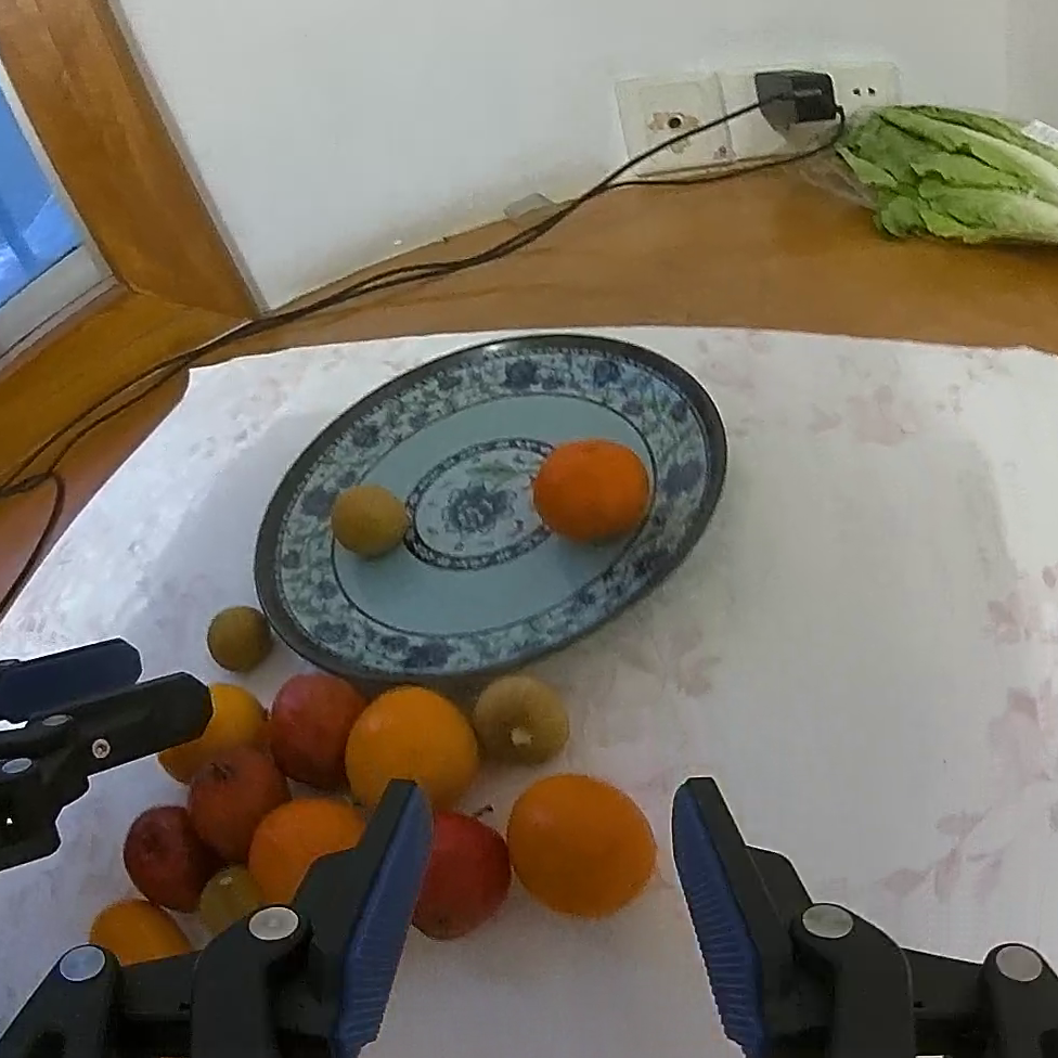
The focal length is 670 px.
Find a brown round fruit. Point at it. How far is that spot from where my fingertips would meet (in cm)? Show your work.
Where the fingertips would meet: pixel (562, 808), depth ≈ 12.9 cm
Brown round fruit: pixel (369, 520), depth ≈ 22.6 cm
Ahead = object depth - fingertip depth = 22.6 - 12.9 = 9.7 cm
Right of the fingertips ≈ -6.7 cm
Down from the fingertips ≈ -7.2 cm
Straight-line distance = sqrt(ahead^2 + right^2 + down^2) = sqrt(9.7^2 + (-6.7)^2 + (-7.2)^2) = 13.8 cm
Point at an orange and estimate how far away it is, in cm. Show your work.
Pixel: (591, 488)
Edge pixels: (531, 491), (652, 491)
Size in the image = 652 - 531 = 121 px
Actual size ≈ 3.7 cm
Depth = focal length * actual size / size in the image = 670 * 3.7 / 121 = 20.5 cm
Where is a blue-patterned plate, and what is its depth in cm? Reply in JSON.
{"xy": [665, 404], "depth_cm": 24.1}
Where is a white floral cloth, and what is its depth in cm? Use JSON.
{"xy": [1044, 655], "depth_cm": 15.6}
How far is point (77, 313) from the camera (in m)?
0.43
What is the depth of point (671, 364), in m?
0.24
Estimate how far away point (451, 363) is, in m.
0.28
